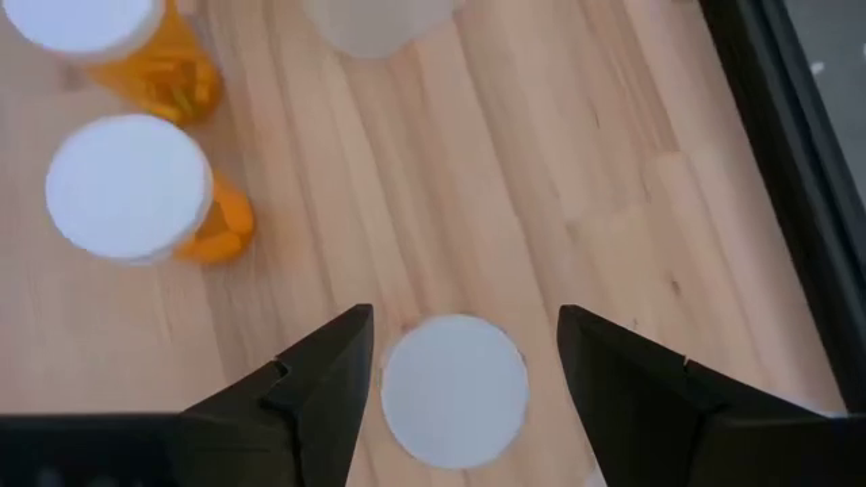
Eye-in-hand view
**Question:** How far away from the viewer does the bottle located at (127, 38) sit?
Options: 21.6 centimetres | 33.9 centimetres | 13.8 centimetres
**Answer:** 13.8 centimetres

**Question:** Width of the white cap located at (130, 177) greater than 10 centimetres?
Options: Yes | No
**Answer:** No

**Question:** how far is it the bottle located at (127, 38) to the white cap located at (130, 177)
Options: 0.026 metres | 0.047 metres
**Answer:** 0.047 metres

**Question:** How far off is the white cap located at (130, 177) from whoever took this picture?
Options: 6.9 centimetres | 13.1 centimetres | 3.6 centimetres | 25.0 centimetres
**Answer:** 13.1 centimetres

